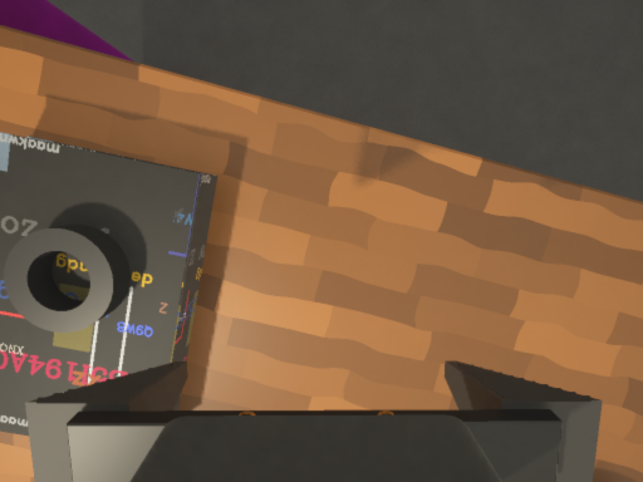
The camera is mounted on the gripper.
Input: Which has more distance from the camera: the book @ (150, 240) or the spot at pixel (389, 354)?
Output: The spot at pixel (389, 354)
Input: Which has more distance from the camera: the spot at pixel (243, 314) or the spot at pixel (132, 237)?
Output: The spot at pixel (243, 314)
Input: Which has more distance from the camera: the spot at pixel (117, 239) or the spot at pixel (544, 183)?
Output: The spot at pixel (544, 183)
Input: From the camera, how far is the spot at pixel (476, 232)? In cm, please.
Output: 25.4 cm
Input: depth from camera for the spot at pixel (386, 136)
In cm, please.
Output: 24.4 cm
